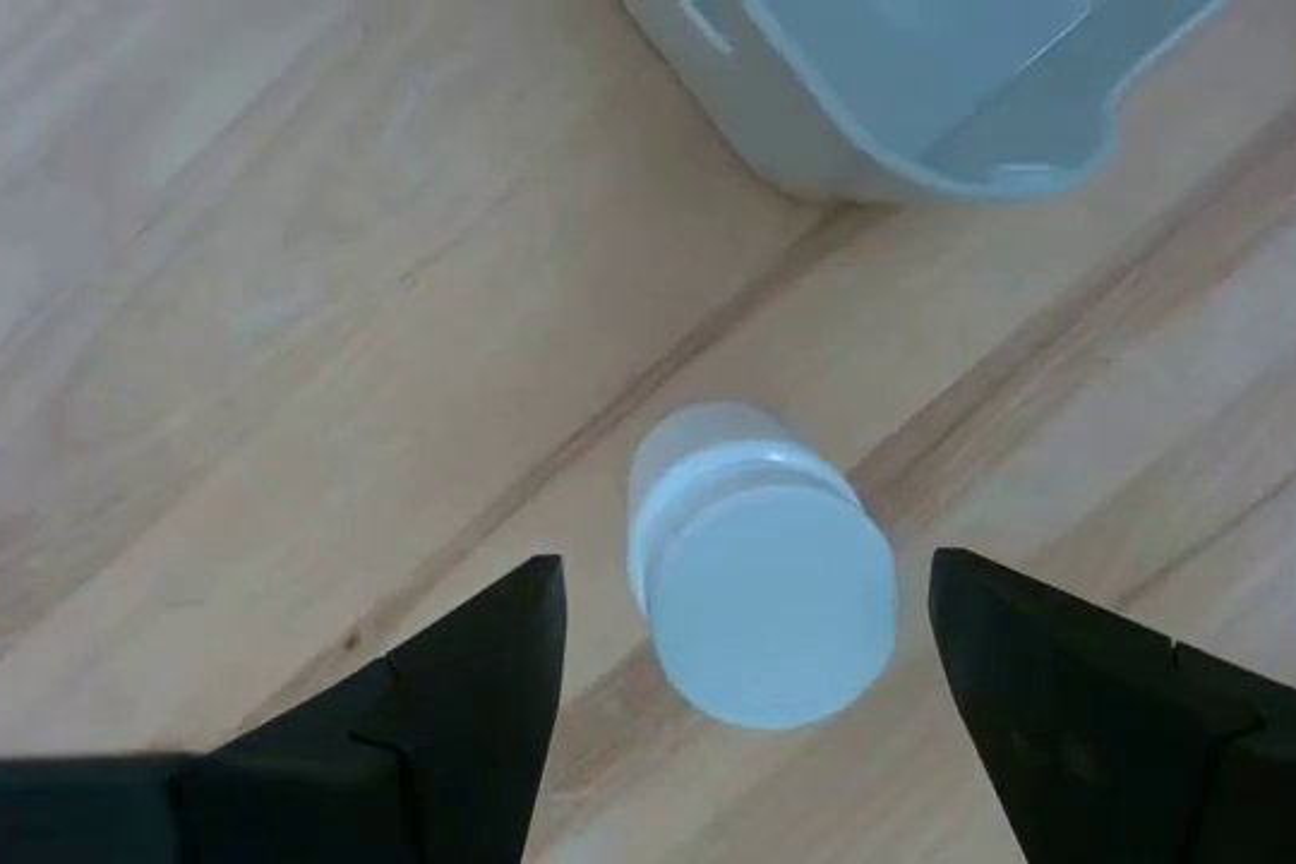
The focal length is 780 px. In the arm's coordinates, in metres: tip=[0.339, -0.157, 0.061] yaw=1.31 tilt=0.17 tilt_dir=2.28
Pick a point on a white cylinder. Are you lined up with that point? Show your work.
White cylinder: pixel (757, 548)
Going straight down, the gripper lands at: (743, 575)
Offset right in the picture ≈ 0.001 m
Offset up in the picture ≈ 0.005 m
Picture right, in the arm's axes = (cos(yaw), sin(yaw)) = (cos(1.31), sin(1.31)) = (0.258, 0.966)
Picture up, in the arm's axes = (-sin(yaw), cos(yaw)) = (-0.966, 0.258)
Move = offset right * picture right + offset up * picture up = 0.001 * (0.258, 0.966) + 0.005 * (-0.966, 0.258) = (-0.005, 0.002) m
Goal = tip + move = (0.339, -0.157) + (-0.005, 0.002) = (0.334, -0.155) m
Length of the move = sqrt((-0.005)^2 + 0.002^2) = 0.005 m
Lined up (within 0.02 m)? 0.005 < 0.02, so yes
